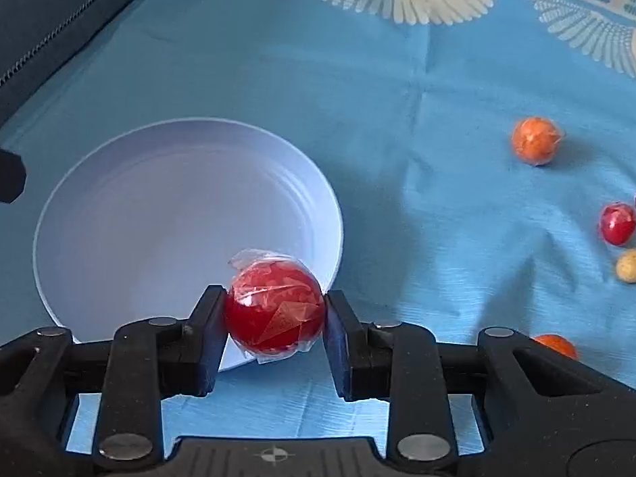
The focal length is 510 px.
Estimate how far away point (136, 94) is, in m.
0.415
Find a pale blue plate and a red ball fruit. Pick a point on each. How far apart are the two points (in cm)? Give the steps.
Pale blue plate: at (147, 221), depth: about 32.8 cm
Red ball fruit: at (616, 221), depth: about 30.4 cm
Difference across the image: about 33.0 cm
Depth difference = 32.8 - 30.4 = 2.4 cm
Total distance = sqrt(difference across the image^2 + depth difference^2) = sqrt(33.0^2 + 2.4^2) = 33.1 cm
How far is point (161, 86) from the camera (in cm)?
42.3
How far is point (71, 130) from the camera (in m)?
0.381
